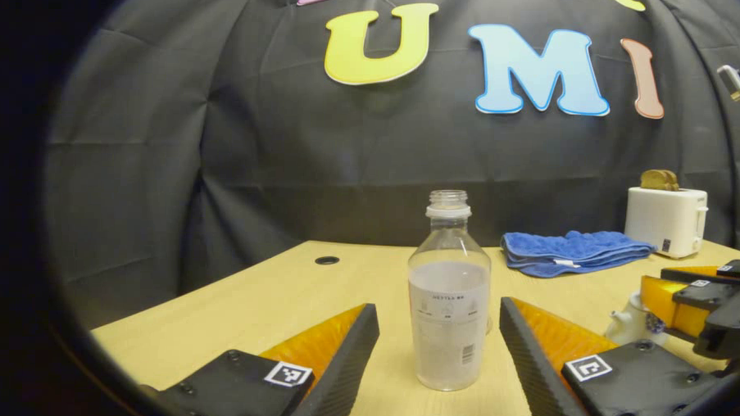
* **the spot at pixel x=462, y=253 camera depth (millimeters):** 167
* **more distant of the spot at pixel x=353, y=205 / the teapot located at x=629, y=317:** spot at pixel x=353, y=205
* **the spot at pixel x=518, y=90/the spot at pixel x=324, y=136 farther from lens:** spot at pixel x=324, y=136
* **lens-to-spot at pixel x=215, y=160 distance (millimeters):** 812
